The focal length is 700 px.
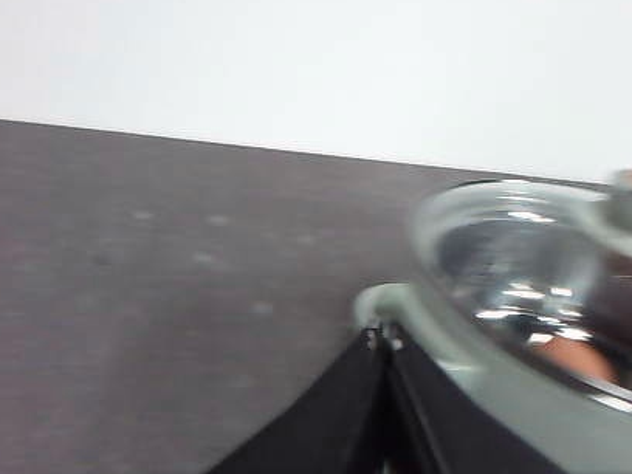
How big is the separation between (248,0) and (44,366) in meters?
0.458

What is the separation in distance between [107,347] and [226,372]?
76mm

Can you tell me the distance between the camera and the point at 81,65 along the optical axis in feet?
2.487

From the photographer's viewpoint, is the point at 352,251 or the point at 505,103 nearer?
the point at 352,251

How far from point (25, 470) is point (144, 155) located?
42.7 centimetres

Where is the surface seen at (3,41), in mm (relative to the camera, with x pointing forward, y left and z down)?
(732, 311, -197)

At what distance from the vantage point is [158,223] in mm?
624

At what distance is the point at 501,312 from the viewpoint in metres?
0.450

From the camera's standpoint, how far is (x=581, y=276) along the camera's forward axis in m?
0.443

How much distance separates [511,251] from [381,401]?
357 mm

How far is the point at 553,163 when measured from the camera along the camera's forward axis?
0.928m

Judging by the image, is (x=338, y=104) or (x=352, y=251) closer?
(x=352, y=251)

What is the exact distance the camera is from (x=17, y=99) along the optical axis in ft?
2.512

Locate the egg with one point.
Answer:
(569,358)

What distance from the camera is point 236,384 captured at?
45.4cm

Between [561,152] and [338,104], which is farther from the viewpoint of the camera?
[561,152]

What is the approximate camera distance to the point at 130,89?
780 mm

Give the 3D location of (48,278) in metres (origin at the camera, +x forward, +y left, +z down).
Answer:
(0.525, 0.188, 0.028)
